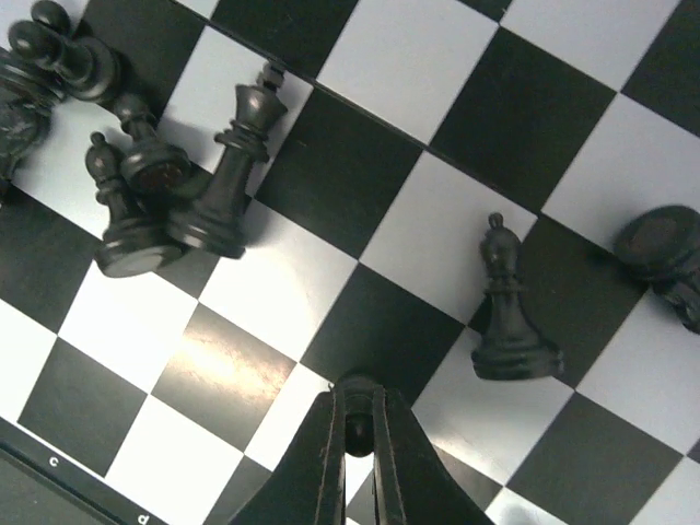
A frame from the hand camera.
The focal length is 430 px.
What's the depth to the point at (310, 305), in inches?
4.4 in
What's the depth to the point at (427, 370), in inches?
4.3 in
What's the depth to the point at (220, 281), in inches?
4.5 in
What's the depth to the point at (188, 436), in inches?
4.7 in
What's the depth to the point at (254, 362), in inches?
4.5 in
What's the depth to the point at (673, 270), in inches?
3.4 in
